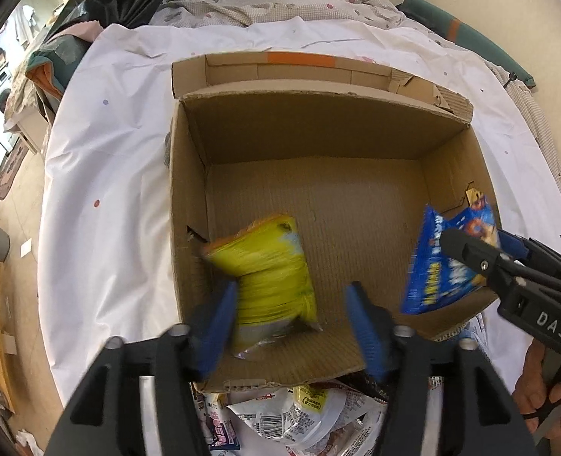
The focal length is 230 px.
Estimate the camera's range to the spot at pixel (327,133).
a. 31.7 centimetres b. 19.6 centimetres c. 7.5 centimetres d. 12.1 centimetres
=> b
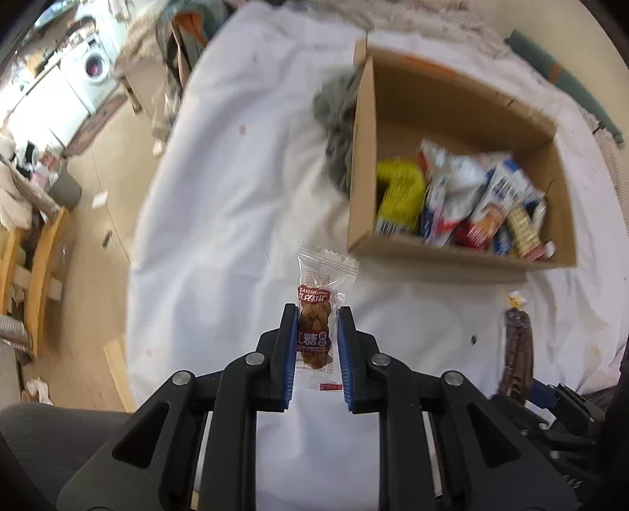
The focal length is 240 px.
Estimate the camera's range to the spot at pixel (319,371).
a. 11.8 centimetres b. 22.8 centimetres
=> a
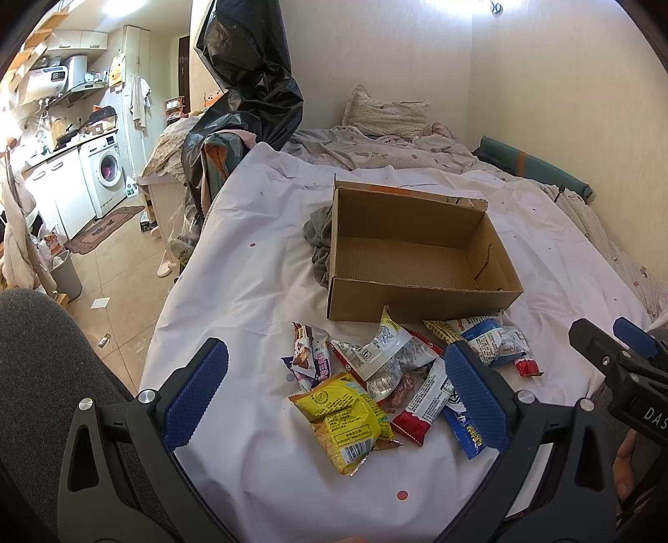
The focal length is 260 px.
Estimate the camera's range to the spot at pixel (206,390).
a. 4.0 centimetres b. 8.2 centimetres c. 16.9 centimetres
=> b
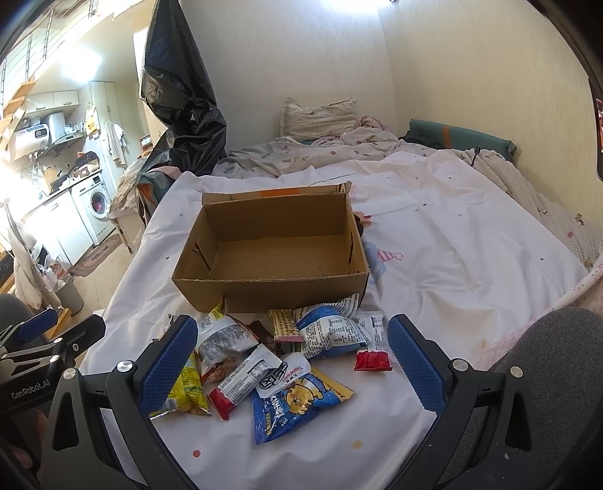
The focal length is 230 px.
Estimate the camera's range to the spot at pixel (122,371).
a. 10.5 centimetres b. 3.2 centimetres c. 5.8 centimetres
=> c
